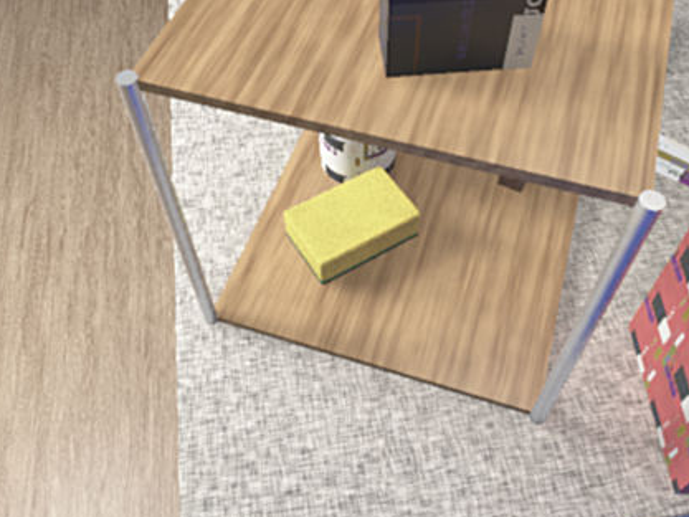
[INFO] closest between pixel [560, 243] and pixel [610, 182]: pixel [610, 182]
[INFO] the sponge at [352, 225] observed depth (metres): 0.678
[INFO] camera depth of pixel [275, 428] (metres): 0.618
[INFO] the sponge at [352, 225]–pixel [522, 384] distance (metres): 0.210
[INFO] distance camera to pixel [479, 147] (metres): 0.389
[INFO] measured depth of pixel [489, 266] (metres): 0.693
